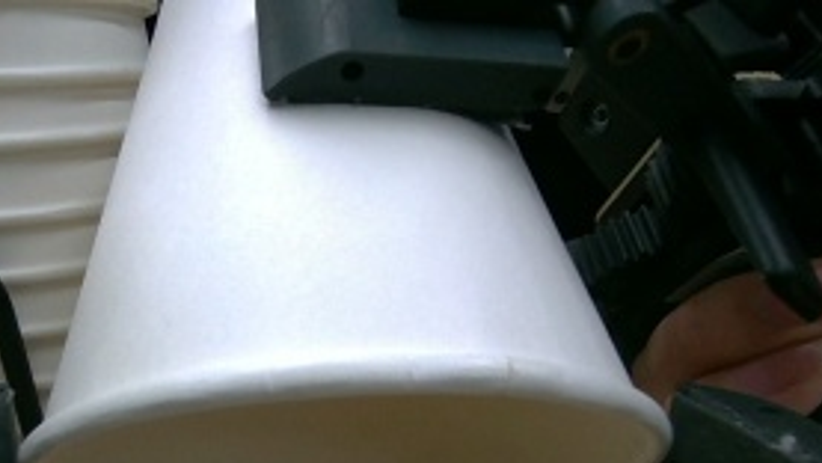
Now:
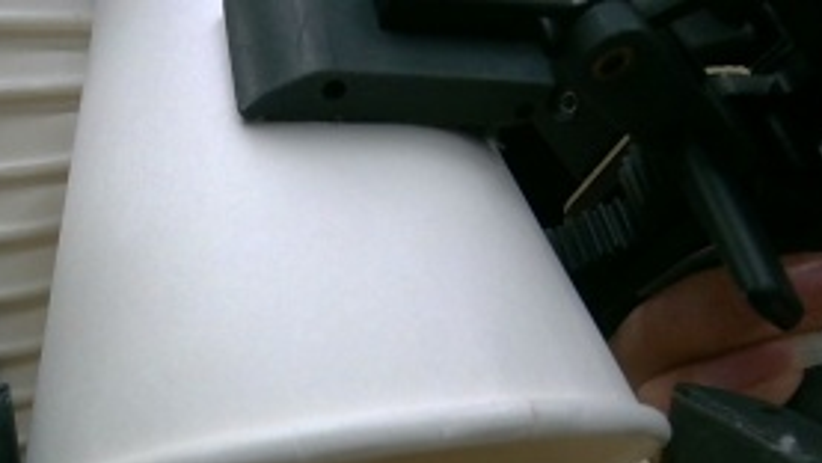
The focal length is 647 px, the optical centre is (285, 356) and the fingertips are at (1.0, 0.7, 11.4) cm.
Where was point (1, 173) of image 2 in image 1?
[50, 215]
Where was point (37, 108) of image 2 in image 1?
[85, 154]
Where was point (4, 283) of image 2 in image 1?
[50, 318]
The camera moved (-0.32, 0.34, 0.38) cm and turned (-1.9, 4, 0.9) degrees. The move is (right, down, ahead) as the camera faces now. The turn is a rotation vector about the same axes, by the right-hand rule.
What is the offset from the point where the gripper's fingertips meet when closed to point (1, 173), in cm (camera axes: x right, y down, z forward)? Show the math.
In image 1: (50, 215)
Lens distortion: small
With the camera's turn undone = (50, 215) rotated by (1.9, -4, -0.9) degrees = (-7, 192)
Shift in y = 192 − 173 = 19 px
Pixels from centre = 192 − 356 = -164 px
Depth = (focal length × move down − pixels from centre × move ahead) / shift = (647 × 0.34 − (-164) × 0.38) / 19 = (219.98 − (-62.32)) / 19 = 282.3 / 19 = 14.9 cm
Right of the camera = (x − centre x) × depth / focal length = (1 − 285) × 14.9 / 647 = -6.5 cm
Down from the camera = (y − centre y) × depth / focal length = (173 − 356) × 14.9 / 647 = -4.2 cm
From the fingertips = (right, down, depth) − fingertips = (-6.5, -4.2, 14.9) − (1.0, 0.7, 11.4) = (-7.5, -4.9, 3.5) cm
Between the fingers? no
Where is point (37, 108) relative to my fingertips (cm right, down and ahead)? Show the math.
In image 1: (85, 154)
Lens distortion: small
With the camera's turn undone = (85, 154) rotated by (1.9, -4, -0.9) degrees = (28, 128)
Shift in y = 128 − 108 = 20 px
Pixels from centre = 128 − 356 = -228 px
Depth = (focal length × move down − pixels from centre × move ahead) / shift = (647 × 0.34 − (-228) × 0.38) / 20 = (219.98 − (-86.64)) / 20 = 306.62 / 20 = 15.3 cm
Right of the camera = (x − centre x) × depth / focal length = (37 − 285) × 15.3 / 647 = -5.9 cm
Down from the camera = (y − centre y) × depth / focal length = (108 − 356) × 15.3 / 647 = -5.9 cm
From the fingertips = (right, down, depth) − fingertips = (-5.9, -5.9, 15.3) − (1.0, 0.7, 11.4) = (-6.9, -6.6, 3.9) cm
Between the fingers? no
